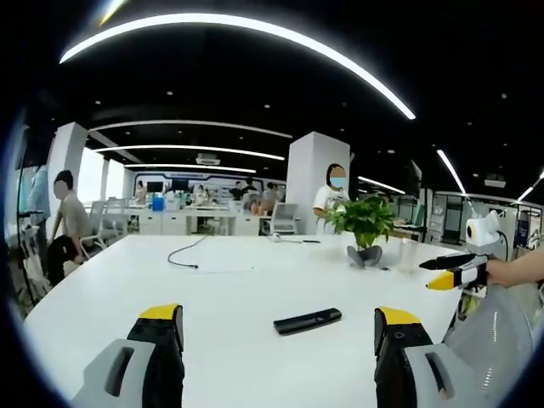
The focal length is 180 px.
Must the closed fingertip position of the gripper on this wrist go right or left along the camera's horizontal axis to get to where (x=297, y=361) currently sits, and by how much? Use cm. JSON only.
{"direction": "right", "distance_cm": 2.8}

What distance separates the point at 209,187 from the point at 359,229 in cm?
412.0

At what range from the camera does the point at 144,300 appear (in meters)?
0.299

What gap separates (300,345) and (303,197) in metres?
3.027

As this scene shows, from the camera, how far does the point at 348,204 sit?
0.846 m

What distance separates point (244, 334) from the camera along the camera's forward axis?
27.7 centimetres

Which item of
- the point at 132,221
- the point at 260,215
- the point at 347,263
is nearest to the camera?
the point at 347,263

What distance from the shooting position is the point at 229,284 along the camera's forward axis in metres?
0.480

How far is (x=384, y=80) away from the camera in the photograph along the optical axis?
1330 mm

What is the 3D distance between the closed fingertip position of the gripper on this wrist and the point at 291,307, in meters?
0.314

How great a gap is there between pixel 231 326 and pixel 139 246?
68.4 cm

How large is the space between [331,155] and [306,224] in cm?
135.8

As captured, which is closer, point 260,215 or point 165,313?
point 165,313

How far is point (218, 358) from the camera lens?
0.671ft

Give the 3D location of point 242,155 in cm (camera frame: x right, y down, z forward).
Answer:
(-95.9, -153.9, 422.2)

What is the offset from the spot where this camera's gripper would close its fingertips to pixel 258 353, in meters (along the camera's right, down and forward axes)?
(-0.034, 0.172, 0.108)

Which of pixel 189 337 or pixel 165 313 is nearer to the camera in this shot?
pixel 165 313

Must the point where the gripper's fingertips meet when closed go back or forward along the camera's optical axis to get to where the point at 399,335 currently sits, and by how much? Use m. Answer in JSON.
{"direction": "back", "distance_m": 0.064}

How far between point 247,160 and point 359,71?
350.6cm

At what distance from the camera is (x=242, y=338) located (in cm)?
26.4

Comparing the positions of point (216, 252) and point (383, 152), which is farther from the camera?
point (383, 152)

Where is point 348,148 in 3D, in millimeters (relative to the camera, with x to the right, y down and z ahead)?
(1302, -1340, 3160)

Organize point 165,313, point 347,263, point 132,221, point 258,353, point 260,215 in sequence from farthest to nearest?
point 260,215 > point 132,221 > point 347,263 > point 258,353 > point 165,313

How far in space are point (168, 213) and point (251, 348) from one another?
8.002 ft

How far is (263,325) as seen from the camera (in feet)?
1.030

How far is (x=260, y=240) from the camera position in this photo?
1.069 metres

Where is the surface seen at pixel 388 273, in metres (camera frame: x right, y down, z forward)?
(0.428, 0.224, 0.600)
